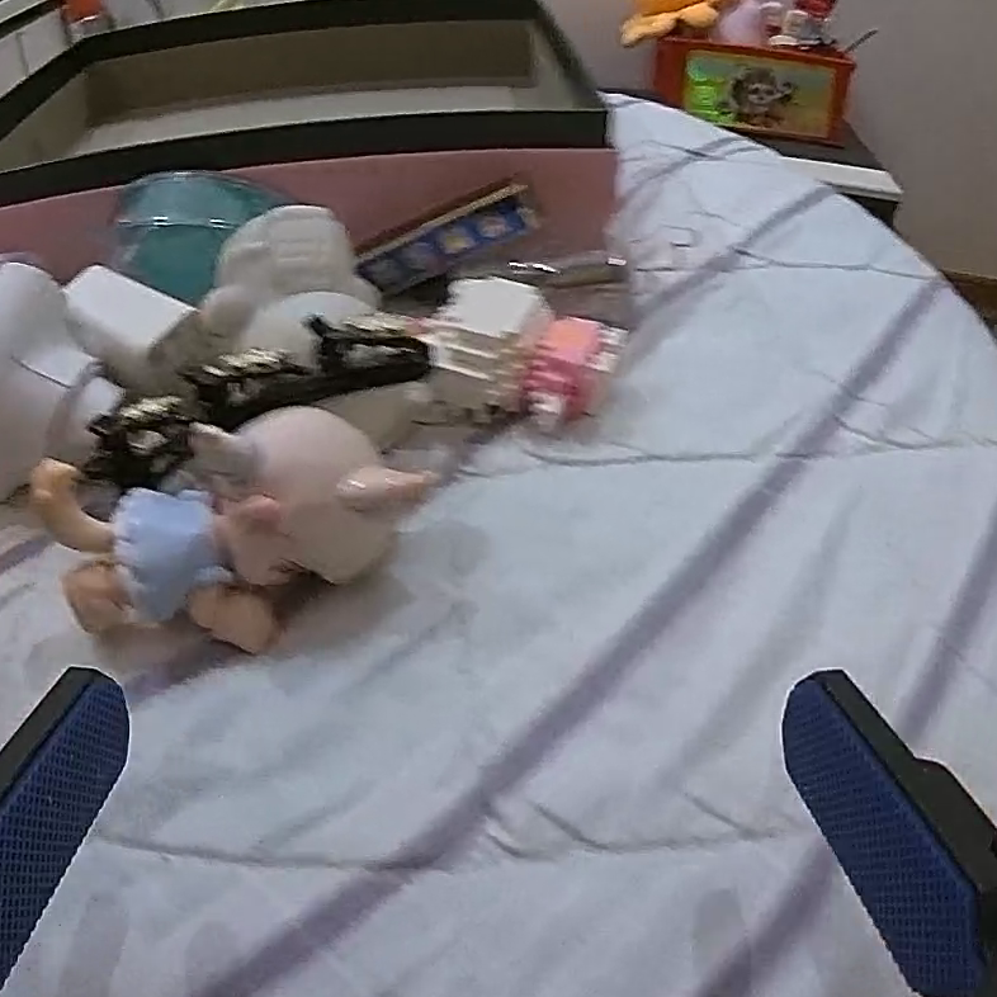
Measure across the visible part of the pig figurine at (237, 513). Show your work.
Real span: about 4.7 cm
Edge pixels: (218, 430), (267, 646)
Apparent span = sqrt((267 - 218)^2 + (646 - 430)^2) = 221 px
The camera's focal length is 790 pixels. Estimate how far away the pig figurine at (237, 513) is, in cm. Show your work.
Depth = focal length * real span / apparent span = 790 * 4.7 / 221 = 16.8 cm
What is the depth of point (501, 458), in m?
0.200
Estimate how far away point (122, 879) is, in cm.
12.1
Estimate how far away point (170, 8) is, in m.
1.283
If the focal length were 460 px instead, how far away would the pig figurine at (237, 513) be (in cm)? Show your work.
Depth = focal length * real span / apparent span = 460 * 4.7 / 221 = 9.8 cm
